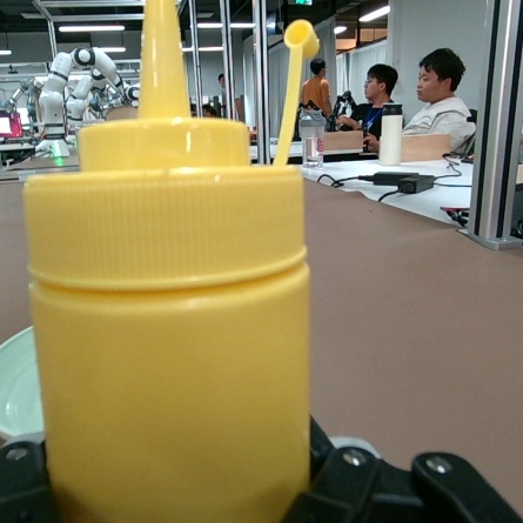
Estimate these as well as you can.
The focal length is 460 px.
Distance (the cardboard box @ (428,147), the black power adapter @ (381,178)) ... 68.2cm
